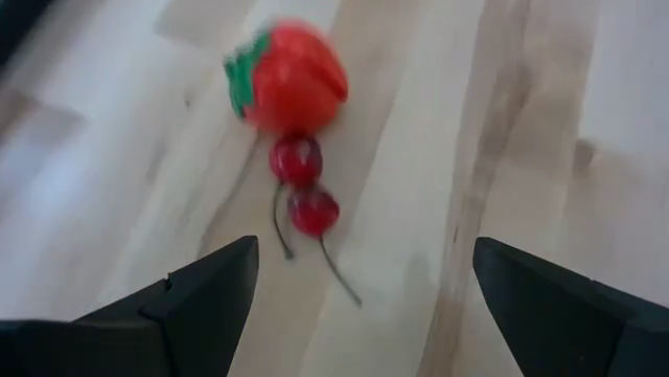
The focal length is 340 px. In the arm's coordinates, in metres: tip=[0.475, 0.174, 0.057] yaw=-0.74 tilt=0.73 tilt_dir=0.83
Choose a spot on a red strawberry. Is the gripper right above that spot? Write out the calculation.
Red strawberry: at (293, 78)
Going straight down, the gripper lands at: (361, 268)
Error right in the image ≈ -0.026 m
Error up in the image ≈ 0.064 m
Image right, in the arm's axes = (cos(yaw), sin(yaw)) = (cos(-0.74), sin(-0.74)) = (0.738, -0.674)
Image up, in the arm's axes = (-sin(yaw), cos(yaw)) = (0.674, 0.738)
Move = error right × image right + error up × image up = -0.026 × (0.738, -0.674) + 0.064 × (0.674, 0.738) = (0.024, 0.065) m
Goal = tip + move = (0.475, 0.174) + (0.024, 0.065) = (0.499, 0.239) m
Length of the move = √(0.024² + 0.065²) = 0.069 m
Lined up (within 0.02 m)? 0.069 ≥ 0.02, so no
